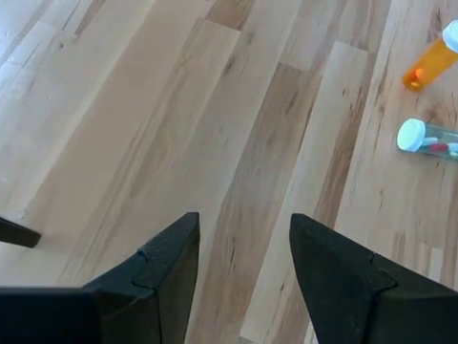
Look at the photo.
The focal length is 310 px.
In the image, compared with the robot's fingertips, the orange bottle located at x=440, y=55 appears higher.
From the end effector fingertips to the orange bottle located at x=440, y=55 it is 24.6cm.
